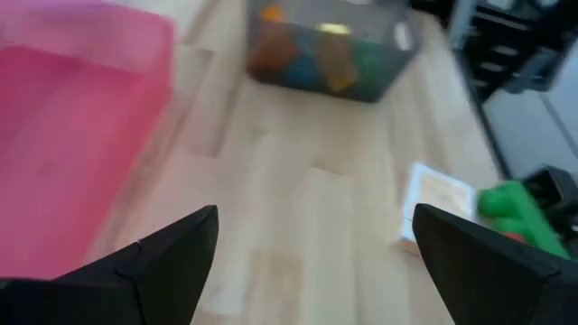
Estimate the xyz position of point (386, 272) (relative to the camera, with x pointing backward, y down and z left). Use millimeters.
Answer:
(-245, 90, -80)

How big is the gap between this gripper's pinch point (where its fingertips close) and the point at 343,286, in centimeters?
14.7

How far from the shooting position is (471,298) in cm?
7.8

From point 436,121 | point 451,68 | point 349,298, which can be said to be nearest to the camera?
point 349,298

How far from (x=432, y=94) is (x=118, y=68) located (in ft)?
1.300

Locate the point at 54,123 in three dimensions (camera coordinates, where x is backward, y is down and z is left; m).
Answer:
(-0.256, -0.037, 0.209)

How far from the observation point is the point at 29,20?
27.5 centimetres

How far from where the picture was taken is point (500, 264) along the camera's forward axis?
0.223 ft

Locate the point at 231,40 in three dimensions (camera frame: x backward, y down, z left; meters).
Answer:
(-0.380, -0.163, 0.078)

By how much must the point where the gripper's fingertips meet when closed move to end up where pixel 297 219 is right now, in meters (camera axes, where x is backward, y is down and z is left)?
(-0.146, 0.028, 0.005)

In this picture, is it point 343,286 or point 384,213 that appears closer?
point 343,286

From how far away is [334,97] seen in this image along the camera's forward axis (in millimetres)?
359

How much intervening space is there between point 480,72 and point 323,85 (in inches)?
19.08

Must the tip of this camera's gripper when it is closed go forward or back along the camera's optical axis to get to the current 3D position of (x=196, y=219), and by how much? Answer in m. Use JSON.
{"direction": "back", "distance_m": 0.019}

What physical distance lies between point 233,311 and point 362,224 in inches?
5.20

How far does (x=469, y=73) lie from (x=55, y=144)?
553 millimetres

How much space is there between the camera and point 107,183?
22.6cm

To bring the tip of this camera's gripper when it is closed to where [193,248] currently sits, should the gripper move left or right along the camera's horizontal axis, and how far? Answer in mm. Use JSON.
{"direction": "left", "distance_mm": 39}

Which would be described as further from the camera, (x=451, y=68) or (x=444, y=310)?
(x=451, y=68)

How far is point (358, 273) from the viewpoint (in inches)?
9.43

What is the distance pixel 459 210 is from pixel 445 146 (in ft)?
0.349

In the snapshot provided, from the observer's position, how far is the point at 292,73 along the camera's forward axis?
1.090 ft

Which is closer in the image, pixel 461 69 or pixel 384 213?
pixel 384 213

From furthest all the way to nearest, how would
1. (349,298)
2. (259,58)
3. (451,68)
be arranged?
1. (451,68)
2. (259,58)
3. (349,298)

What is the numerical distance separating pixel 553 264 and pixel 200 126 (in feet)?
0.908

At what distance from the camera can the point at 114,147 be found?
0.204 m

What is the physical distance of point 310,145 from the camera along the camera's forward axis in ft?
1.005
